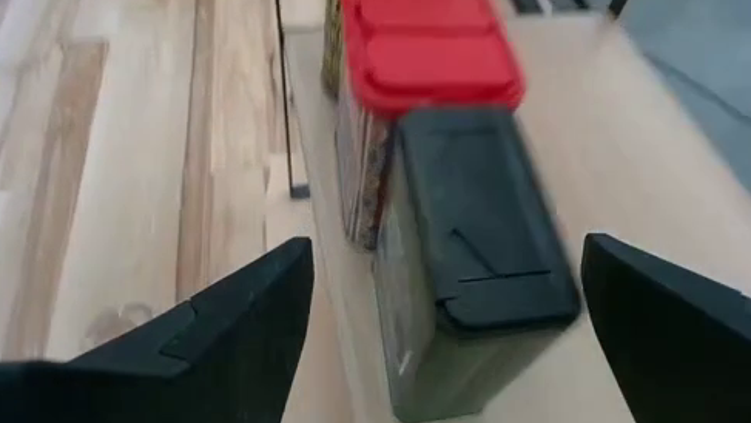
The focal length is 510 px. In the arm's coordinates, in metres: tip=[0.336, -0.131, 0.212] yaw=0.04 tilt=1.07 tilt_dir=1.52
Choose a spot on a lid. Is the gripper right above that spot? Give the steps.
Lid: pixel (492, 247)
Going straight down, the gripper lands at: (454, 259)
Gap right in the picture: about 0.006 m
Gap up in the picture: about -0.002 m
Picture right, in the arm's axes = (cos(yaw), sin(yaw)) = (cos(0.04), sin(0.04)) = (0.999, 0.040)
Picture up, in the arm's axes = (-sin(yaw), cos(yaw)) = (-0.040, 0.999)
Move = gap right * picture right + gap up * picture up = 0.006 * (0.999, 0.040) + (-0.002) * (-0.040, 0.999) = (0.006, -0.002) m
Target = tip + move = (0.336, -0.131) + (0.006, -0.002) = (0.342, -0.133) m
Length of the move = sqrt(0.006^2 + (-0.002)^2) = 0.006 m
Lined up (within 0.02 m)? 0.006 < 0.02, so yes
